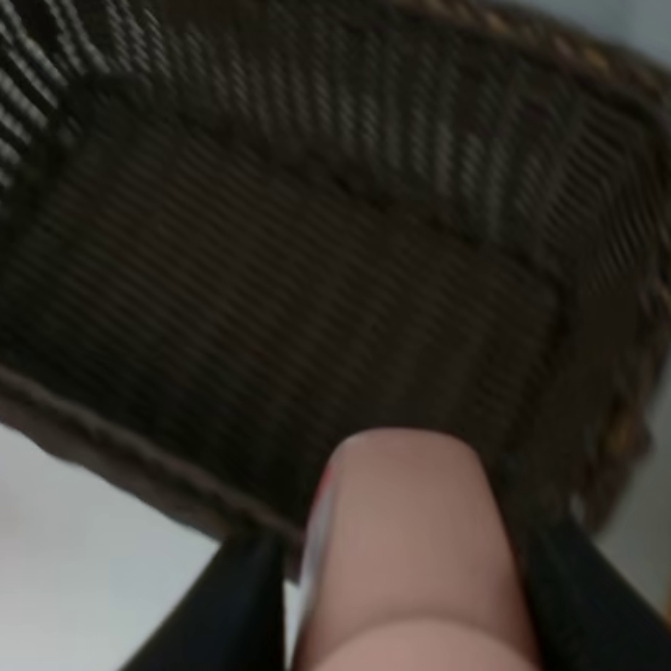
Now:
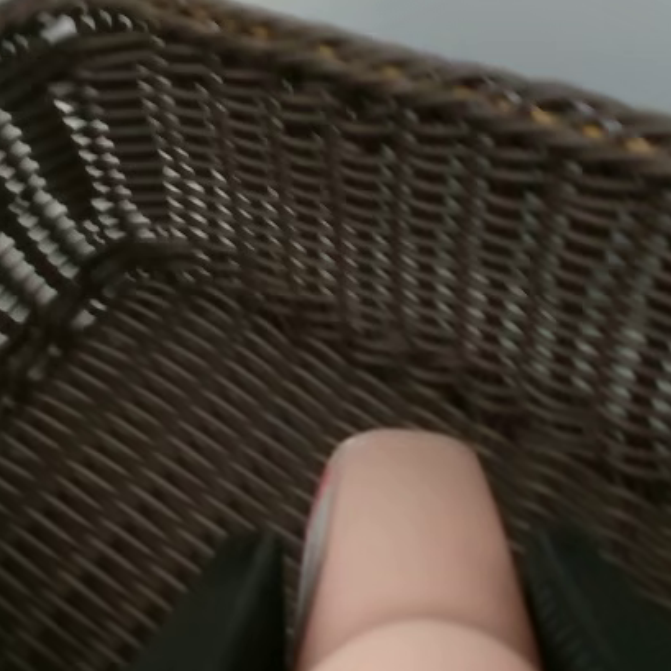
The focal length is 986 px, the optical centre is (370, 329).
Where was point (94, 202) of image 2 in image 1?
[64, 45]
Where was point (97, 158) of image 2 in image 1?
[60, 8]
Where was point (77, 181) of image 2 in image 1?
[49, 28]
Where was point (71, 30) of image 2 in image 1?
out of view
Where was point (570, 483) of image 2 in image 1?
[419, 236]
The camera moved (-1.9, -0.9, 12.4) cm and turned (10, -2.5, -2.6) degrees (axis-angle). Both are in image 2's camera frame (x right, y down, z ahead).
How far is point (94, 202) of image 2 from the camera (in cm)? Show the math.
Same point in image 1: (64, 45)
Lens distortion: small
Without the rotation = (64, 45) rotated by (-10, 2.5, 2.6) degrees = (129, 215)
Parallax in x = 129 - 94 = 35 px
Pixels from centre = 129 - 370 = -241 px
Depth = (focal length * move right - pixels from centre * move ahead) / parallax = (986 * (-1.9) - (-241) * 12.4) / 35 = (-1873.4 - (-2988.4)) / 35 = 1115 / 35 = 31.9 cm
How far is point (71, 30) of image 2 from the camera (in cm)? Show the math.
Same point in image 1: out of view, so can't triangulate
Depth ≈ 28.0 cm
